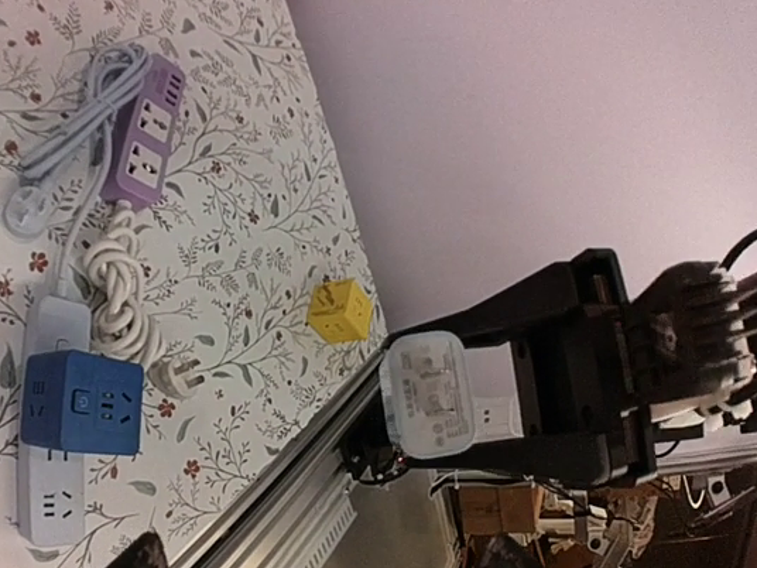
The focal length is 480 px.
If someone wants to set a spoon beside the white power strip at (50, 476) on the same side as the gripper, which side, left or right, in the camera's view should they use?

Right

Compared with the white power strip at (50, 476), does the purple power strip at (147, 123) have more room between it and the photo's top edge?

No

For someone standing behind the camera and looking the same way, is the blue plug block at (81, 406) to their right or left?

Left

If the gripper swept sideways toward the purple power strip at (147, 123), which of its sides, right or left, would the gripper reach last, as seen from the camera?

Left

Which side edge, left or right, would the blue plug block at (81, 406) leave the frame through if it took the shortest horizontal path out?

Left

